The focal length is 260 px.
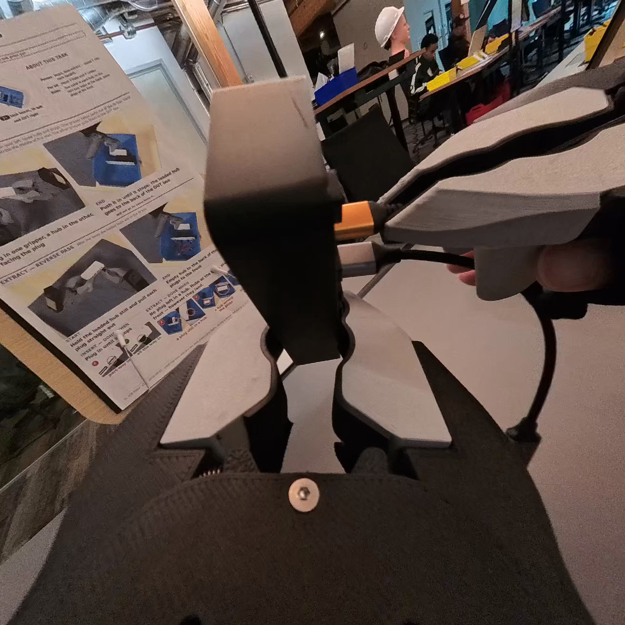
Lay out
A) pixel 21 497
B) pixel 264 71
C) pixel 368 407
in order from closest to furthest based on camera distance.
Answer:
pixel 368 407 < pixel 21 497 < pixel 264 71

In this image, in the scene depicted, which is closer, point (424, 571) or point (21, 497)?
point (424, 571)

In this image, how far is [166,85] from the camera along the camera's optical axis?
3.245 meters

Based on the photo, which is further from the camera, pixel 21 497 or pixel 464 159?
pixel 21 497

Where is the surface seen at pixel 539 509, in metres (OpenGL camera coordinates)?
(0.044, -0.039, -0.051)

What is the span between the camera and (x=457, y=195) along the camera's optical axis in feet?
0.269

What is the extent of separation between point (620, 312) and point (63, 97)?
0.716m

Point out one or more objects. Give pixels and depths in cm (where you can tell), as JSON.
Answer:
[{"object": "black cable", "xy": [436, 258]}, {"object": "silver plug", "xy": [358, 260], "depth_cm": 10.7}, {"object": "instruction sheet", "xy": [91, 202], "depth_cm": 33.5}, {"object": "black USB hub", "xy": [270, 209], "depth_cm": 4.9}, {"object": "wooden board", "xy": [50, 372], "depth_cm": 31.2}, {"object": "orange plug", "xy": [358, 219], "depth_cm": 9.5}]

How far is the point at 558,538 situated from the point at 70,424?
130.57 inches

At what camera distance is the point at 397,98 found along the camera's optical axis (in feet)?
14.047

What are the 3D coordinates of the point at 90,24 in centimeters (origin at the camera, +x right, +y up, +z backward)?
(-199.1, 258.7, -235.3)

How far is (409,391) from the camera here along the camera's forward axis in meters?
0.075

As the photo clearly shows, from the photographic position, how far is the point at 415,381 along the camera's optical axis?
7.8 centimetres

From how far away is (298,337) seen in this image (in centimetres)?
9.7

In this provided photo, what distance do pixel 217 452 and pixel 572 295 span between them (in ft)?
1.292

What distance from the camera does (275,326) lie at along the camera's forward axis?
87mm

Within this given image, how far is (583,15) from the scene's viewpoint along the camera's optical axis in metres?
4.058

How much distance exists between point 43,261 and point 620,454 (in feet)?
1.997
